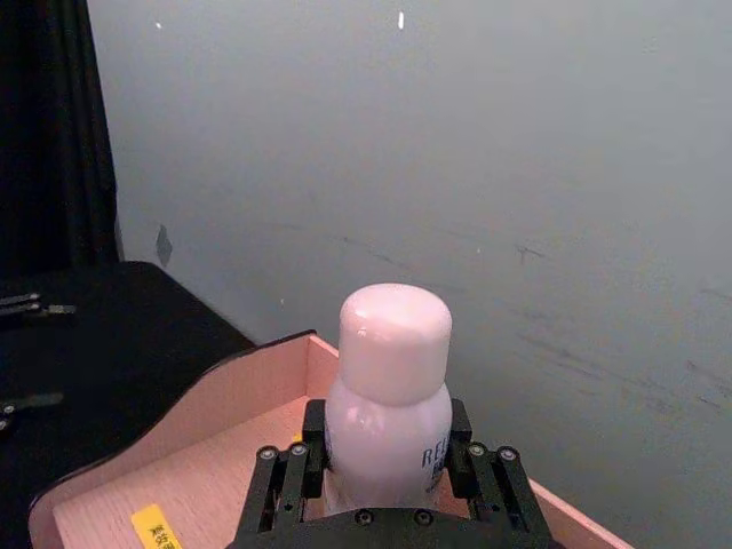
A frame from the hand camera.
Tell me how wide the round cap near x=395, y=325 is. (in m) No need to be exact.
Just about 0.03 metres.
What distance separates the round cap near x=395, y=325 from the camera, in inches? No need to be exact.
It's about 5 inches away.
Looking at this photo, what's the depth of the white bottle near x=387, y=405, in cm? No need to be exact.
Maybe 13 centimetres.
